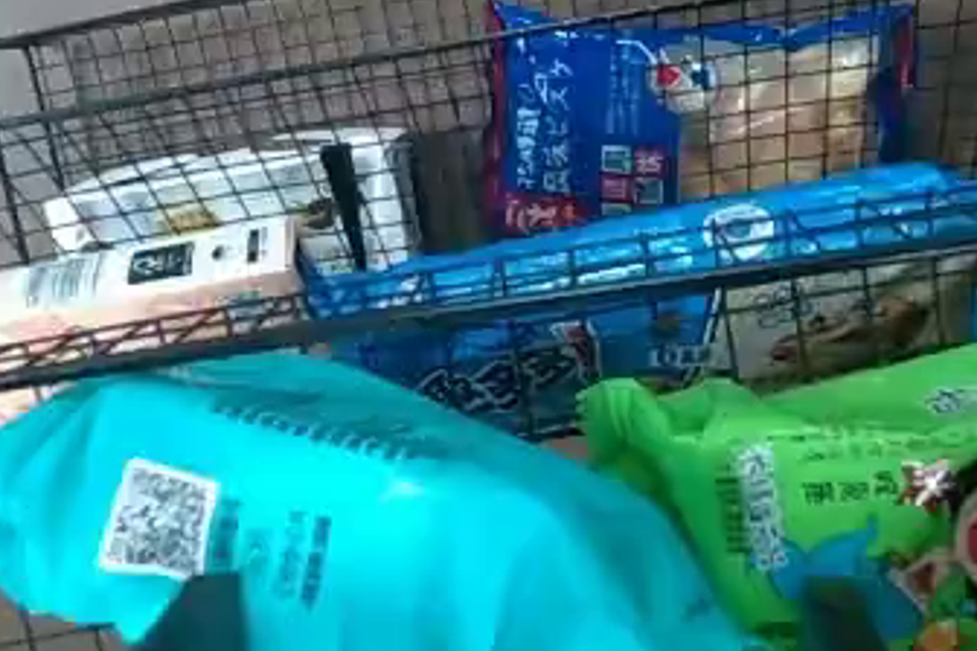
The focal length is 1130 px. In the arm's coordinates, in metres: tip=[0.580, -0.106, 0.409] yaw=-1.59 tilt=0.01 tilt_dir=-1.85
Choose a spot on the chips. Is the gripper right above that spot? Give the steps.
Chips: pixel (356, 568)
Going straight down, the gripper lands at: (529, 602)
Offset right in the image ~ -0.022 m
Offset up in the image ~ 0.008 m
Image right, in the arm's axes = (cos(yaw), sin(yaw)) = (cos(-1.59), sin(-1.59)) = (-0.019, -1.000)
Image up, in the arm's axes = (-sin(yaw), cos(yaw)) = (1.000, -0.019)
Move = offset right * image right + offset up * image up = -0.022 * (-0.019, -1.000) + 0.008 * (1.000, -0.019) = (0.008, 0.022) m
New position = tip + move = (0.580, -0.106) + (0.008, 0.022) = (0.588, -0.084) m
Length of the move = sqrt(0.008**2 + 0.022**2) = 0.023 m
Lined up (within 0.02 m)? 0.023 >= 0.02, so no
